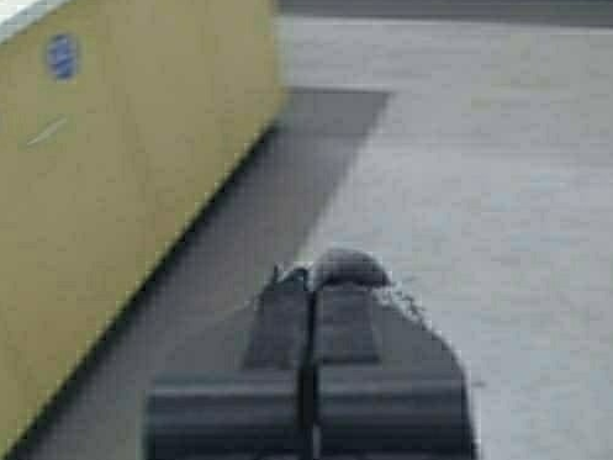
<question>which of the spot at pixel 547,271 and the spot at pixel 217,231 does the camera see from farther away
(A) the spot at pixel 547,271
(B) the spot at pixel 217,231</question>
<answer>(B) the spot at pixel 217,231</answer>
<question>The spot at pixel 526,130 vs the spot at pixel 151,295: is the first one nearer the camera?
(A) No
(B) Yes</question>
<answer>(A) No</answer>
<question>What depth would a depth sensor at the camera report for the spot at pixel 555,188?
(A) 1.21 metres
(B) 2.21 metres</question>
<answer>(B) 2.21 metres</answer>
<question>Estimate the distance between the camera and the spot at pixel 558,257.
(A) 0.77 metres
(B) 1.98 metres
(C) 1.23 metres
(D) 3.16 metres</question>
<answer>(B) 1.98 metres</answer>
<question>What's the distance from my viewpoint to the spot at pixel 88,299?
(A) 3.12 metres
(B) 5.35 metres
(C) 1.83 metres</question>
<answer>(C) 1.83 metres</answer>
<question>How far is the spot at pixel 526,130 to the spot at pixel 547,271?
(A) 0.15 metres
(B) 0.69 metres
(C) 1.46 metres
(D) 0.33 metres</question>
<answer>(B) 0.69 metres</answer>
